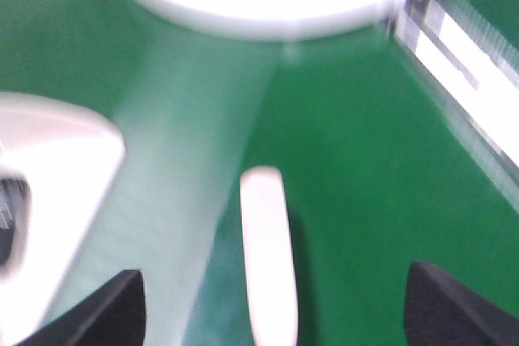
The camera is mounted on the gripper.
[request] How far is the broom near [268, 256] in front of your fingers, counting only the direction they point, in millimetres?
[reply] 194 millimetres
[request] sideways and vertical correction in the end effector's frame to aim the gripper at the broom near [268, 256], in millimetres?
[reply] left by 2 millimetres and down by 99 millimetres
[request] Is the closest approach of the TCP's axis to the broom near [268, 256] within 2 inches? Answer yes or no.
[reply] no
